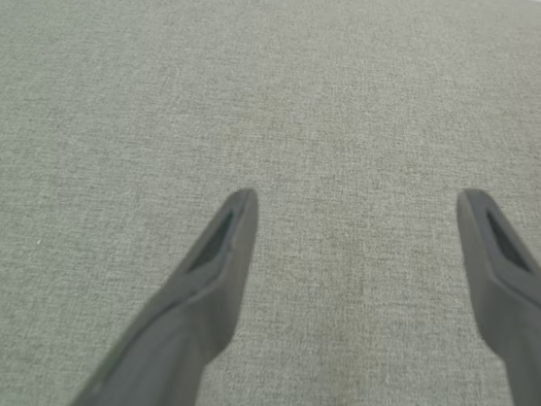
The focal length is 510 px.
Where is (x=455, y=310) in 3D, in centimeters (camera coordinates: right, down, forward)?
(7.1, 4.2, 19.0)

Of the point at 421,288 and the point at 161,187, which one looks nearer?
the point at 421,288

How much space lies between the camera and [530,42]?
0.322 meters

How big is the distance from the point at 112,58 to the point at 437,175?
0.188 metres

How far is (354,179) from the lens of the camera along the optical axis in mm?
228

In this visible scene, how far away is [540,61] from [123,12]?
27.2 cm

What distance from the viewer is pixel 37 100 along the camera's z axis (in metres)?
0.262

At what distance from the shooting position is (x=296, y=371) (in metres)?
0.180

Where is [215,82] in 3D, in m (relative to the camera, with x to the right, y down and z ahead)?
(-0.029, -0.065, 0.272)

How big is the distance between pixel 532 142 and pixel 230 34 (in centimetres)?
18.8

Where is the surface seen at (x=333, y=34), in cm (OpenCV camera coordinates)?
(3.9, -10.8, 31.3)

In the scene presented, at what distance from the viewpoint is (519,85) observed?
0.280 metres

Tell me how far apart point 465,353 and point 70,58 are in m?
0.249

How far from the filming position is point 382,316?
0.189 metres

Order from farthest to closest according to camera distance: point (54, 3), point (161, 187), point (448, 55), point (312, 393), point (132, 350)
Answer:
1. point (54, 3)
2. point (448, 55)
3. point (161, 187)
4. point (312, 393)
5. point (132, 350)

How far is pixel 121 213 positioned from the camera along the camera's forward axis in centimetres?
21.8

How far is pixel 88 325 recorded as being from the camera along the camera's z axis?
19.2 cm

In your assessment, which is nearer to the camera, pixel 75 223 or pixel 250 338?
pixel 250 338

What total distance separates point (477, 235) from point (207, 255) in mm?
48

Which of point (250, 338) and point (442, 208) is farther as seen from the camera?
point (442, 208)

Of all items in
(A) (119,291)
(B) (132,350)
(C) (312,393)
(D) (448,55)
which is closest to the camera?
(B) (132,350)

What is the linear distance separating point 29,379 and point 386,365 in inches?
4.71

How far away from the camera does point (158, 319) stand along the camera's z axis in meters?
0.081
